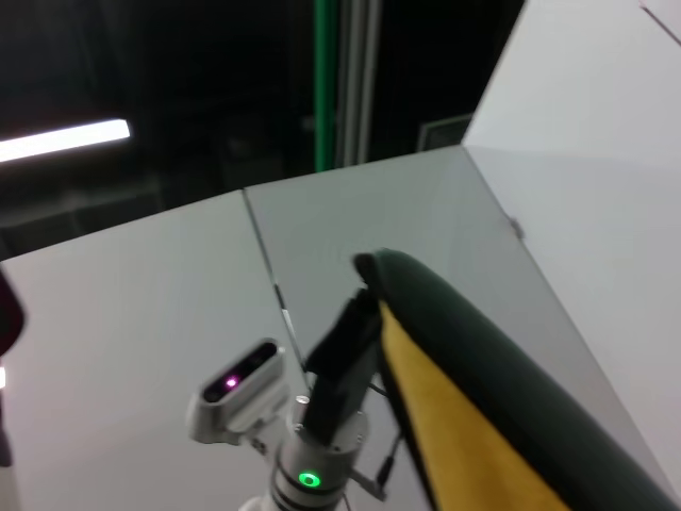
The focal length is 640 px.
Prompt: Estimate depth: point x=97, y=202. (Unit: cm)
Response: It's roughly 250.8 cm from the lens.

Prompt: what is distance of point x=298, y=16 to the camera
(Unit: cm)
Response: Maybe 207.2 cm.

Prompt: Please tell me the depth of point x=460, y=192 as seen from the camera. (Unit: cm)
Response: Roughly 99.3 cm from the viewpoint.

